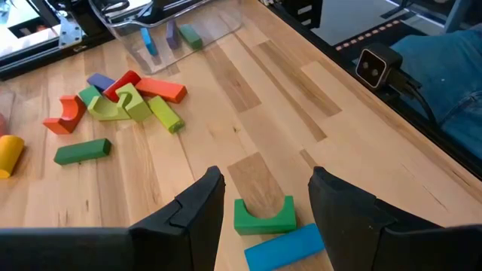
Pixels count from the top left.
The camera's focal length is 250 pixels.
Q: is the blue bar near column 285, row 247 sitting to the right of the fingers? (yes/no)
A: yes
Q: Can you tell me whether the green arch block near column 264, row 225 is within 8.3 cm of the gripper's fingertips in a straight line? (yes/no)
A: no
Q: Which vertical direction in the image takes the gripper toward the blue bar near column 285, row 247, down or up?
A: down
